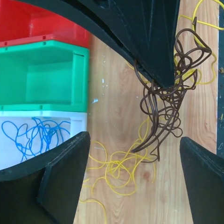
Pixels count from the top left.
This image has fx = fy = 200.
[request] whats the distance to the white plastic bin near [36, 114] from the gripper fingers
[reply] Something like 25.6 cm.
[request] What is the current distance between the fingertips and the green plastic bin near [8, 79]?
[reply] Approximately 37.4 cm.
[request] I need to line up with the red plastic bin near [27, 23]. How far sideways?
[reply] Probably 25.0 cm to the left.
[request] remaining fingertip advance to the red plastic bin near [27, 23]?
[reply] The red plastic bin near [27, 23]: 35.9 cm.
